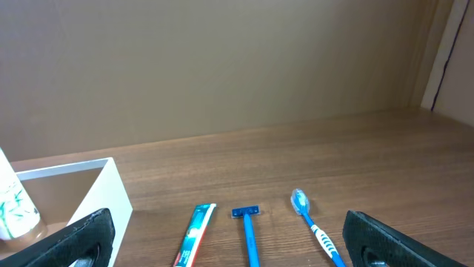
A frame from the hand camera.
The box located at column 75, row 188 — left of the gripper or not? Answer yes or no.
yes
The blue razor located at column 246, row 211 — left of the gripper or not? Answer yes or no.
no
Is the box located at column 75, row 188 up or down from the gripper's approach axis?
In gripper coordinates, the vertical direction toward the box located at column 75, row 188 is down.
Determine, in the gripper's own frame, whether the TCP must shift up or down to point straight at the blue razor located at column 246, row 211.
For pointing at the blue razor located at column 246, row 211, the required vertical shift in gripper coordinates is down.
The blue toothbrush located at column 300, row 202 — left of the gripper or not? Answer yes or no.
no
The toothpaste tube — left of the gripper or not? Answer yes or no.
yes
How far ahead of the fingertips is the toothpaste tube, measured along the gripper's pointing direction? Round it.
8 inches from the fingertips.
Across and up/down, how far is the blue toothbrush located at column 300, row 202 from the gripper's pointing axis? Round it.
Go 4 inches to the right and 6 inches down.
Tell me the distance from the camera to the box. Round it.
14 inches, roughly.
